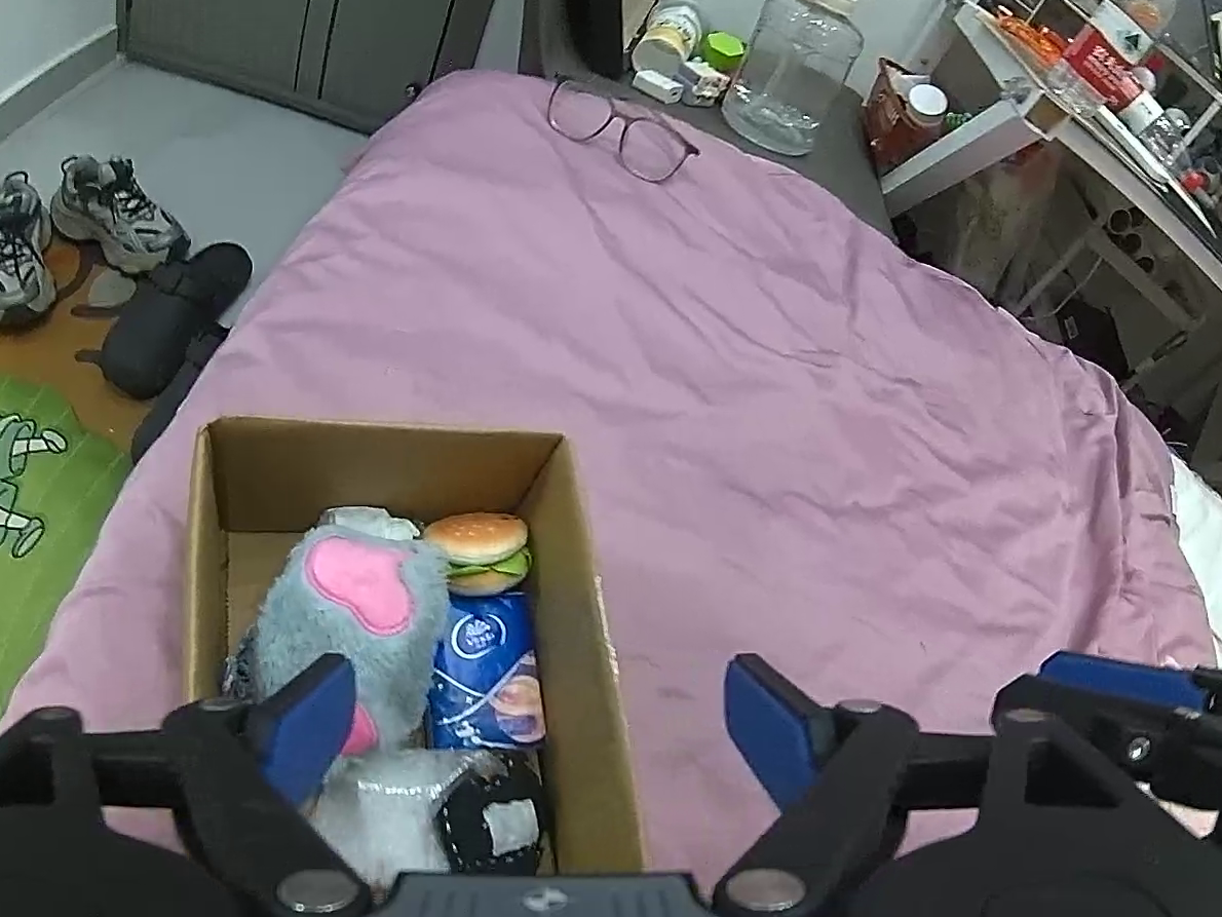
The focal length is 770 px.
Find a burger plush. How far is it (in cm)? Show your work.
Position in the image: (485, 547)
Endpoints: (473, 512), (481, 594)
Apparent span = √((481 - 473)² + (594 - 512)²) = 82 px
Real span ≈ 3.7 cm
Distance = focal length · real span / apparent span = 770 · 3.7 / 82 = 34.7 cm
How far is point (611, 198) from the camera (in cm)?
56.2
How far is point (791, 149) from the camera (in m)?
0.786
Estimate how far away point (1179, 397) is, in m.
1.087
